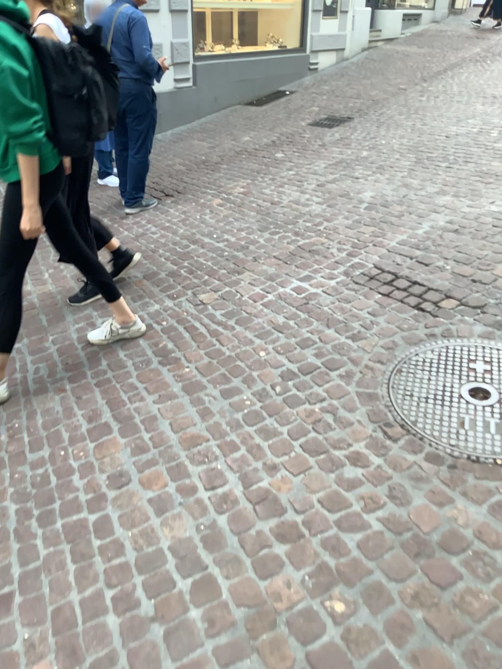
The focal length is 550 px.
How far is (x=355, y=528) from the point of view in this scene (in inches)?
67.3

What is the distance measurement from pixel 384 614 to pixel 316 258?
228 centimetres

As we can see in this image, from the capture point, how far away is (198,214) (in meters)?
4.34

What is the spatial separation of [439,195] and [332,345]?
2.13m

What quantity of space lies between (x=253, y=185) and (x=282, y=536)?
3.65 metres

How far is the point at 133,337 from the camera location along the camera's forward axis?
2.76m

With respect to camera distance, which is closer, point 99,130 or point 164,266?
point 99,130

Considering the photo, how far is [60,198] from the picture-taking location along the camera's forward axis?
225cm

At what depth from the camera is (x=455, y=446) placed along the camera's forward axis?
1987 mm

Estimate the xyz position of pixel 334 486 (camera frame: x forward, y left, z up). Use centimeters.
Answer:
(186, -28, -53)

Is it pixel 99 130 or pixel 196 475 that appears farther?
pixel 99 130

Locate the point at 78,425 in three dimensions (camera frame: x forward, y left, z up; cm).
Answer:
(224, 70, -40)

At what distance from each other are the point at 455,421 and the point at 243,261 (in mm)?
1790

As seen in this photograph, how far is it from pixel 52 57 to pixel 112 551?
5.61ft

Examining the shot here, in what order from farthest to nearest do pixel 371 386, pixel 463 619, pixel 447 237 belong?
1. pixel 447 237
2. pixel 371 386
3. pixel 463 619

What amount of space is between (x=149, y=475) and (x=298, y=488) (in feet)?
1.74

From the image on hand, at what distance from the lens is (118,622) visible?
150cm

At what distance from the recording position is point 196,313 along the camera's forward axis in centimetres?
297

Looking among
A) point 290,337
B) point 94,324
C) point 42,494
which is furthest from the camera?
point 94,324

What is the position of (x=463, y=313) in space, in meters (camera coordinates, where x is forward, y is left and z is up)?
(2.74, -1.05, 0.07)

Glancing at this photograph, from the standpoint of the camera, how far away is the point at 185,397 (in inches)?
92.4

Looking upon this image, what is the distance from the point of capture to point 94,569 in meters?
1.65

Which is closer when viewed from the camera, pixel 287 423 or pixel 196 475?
pixel 196 475
